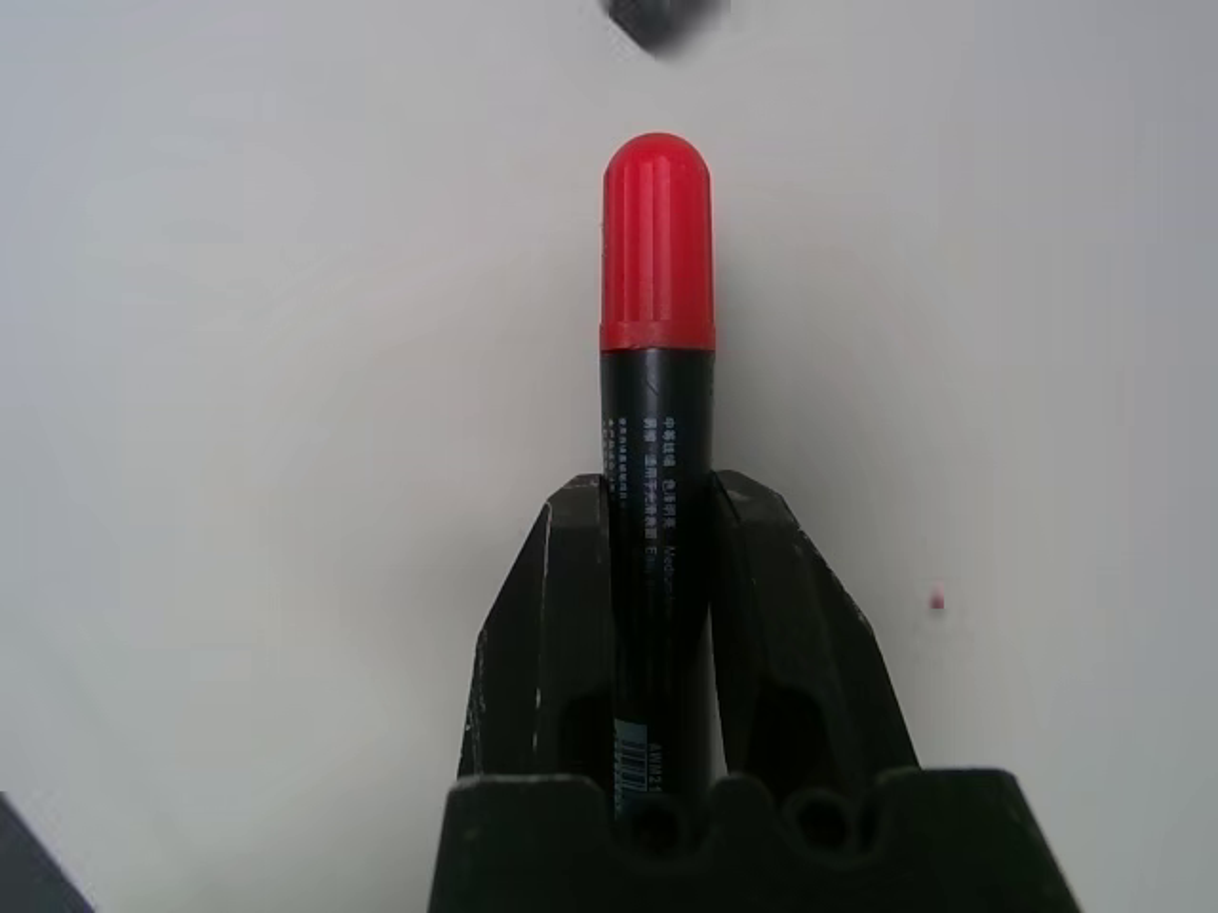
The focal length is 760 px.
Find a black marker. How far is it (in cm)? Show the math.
Pixel: (657, 250)
Edge pixels: (606, 474), (708, 474)
Apparent size = 708 − 606 = 102 px
Physical size ≈ 1.6 cm
Distance = focal length × physical size / apparent size = 760 × 1.6 / 102 = 11.9 cm
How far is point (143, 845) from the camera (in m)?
0.172
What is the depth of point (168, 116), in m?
0.155
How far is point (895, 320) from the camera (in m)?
0.186
